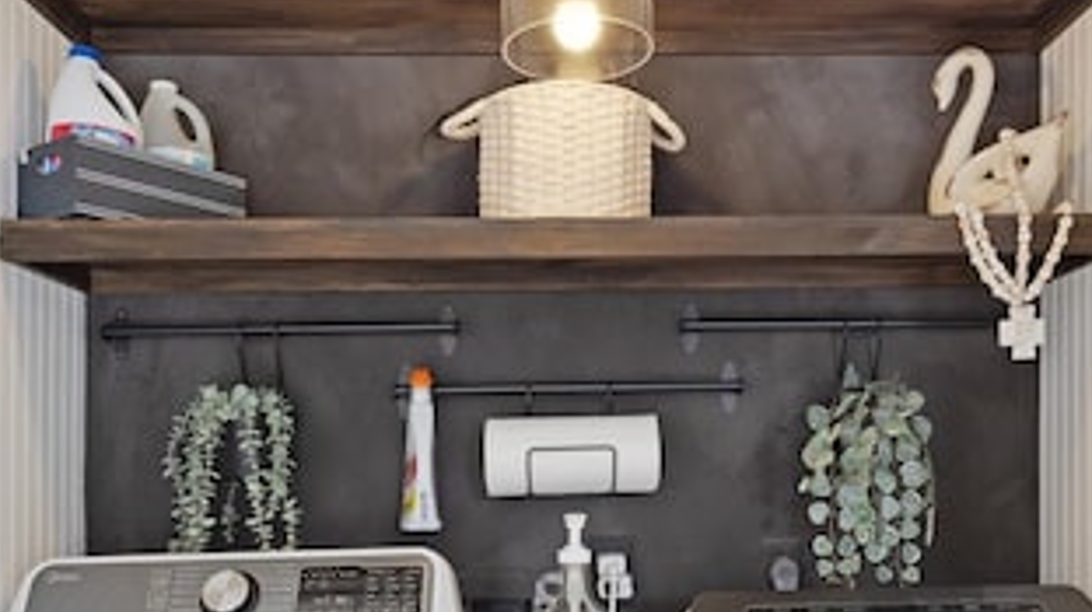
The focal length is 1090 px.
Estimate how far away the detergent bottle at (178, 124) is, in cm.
190.2
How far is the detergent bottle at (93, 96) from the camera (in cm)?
173.8
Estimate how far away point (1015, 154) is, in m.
1.827
